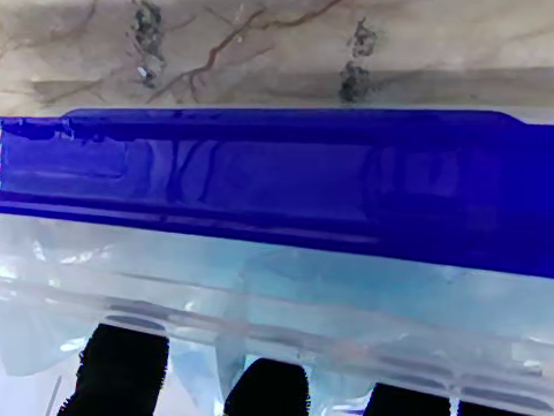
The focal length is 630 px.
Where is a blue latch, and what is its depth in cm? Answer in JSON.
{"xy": [324, 189], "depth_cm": 12.2}
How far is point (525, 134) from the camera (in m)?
0.107
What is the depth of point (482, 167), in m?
0.109
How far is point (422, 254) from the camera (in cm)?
11.0
